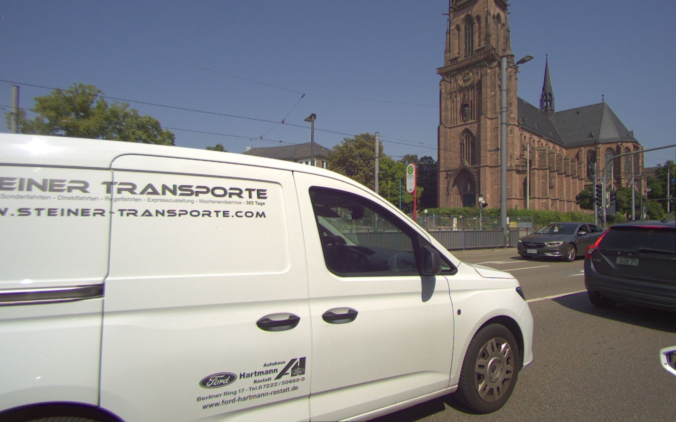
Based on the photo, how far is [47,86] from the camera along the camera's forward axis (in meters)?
1.43

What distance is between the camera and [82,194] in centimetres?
151

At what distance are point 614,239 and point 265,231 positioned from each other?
5.61m

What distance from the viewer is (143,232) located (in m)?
1.50

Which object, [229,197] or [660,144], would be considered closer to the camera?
[229,197]

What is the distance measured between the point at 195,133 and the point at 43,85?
603mm

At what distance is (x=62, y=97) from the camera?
1.49 m

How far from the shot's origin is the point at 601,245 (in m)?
5.30

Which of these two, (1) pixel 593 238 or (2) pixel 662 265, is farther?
(1) pixel 593 238

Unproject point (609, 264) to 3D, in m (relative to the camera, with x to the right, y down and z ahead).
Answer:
(4.04, 0.73, 5.19)

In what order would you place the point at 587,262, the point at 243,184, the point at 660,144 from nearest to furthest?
the point at 243,184, the point at 587,262, the point at 660,144

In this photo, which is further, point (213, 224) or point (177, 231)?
point (213, 224)

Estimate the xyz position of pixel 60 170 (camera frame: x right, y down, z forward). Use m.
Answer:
(-1.21, -0.18, 1.50)

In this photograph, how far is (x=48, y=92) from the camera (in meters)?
1.44

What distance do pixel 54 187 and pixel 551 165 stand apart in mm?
85386

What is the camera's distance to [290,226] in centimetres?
186

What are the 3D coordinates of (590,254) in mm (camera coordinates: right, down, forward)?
(3977, 624, 5519)

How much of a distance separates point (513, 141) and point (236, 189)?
80.2 meters

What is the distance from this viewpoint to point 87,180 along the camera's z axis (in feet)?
5.06

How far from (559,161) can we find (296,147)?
294 ft

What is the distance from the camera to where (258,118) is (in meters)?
1.95

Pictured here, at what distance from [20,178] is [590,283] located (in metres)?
6.54

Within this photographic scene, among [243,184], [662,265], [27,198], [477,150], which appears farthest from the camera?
[477,150]
